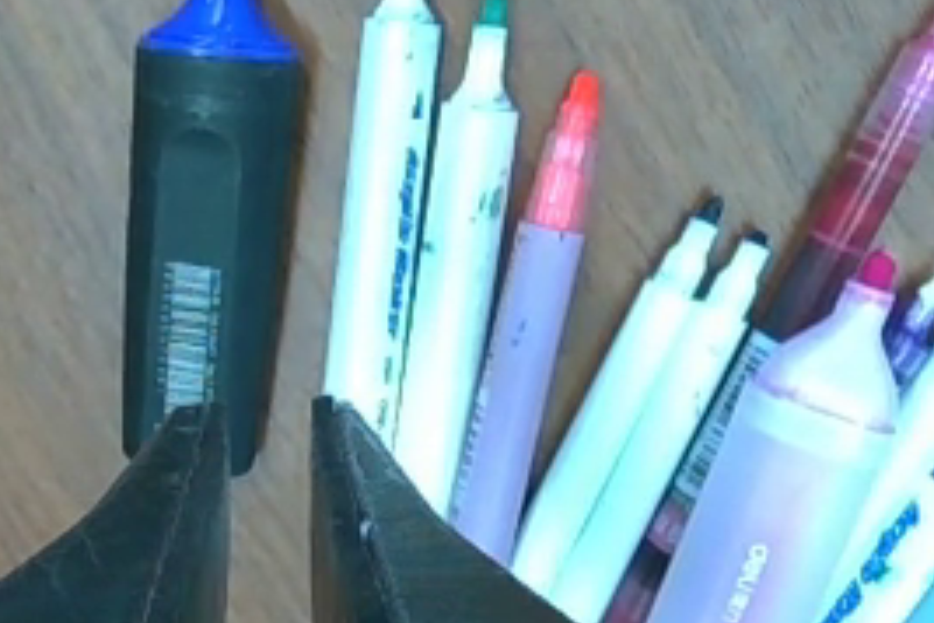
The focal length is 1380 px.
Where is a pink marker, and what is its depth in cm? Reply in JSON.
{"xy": [813, 428], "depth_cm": 20.8}
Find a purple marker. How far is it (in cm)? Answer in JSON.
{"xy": [547, 243], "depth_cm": 22.3}
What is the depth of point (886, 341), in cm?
22.1
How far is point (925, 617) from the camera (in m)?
0.22
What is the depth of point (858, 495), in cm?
21.0
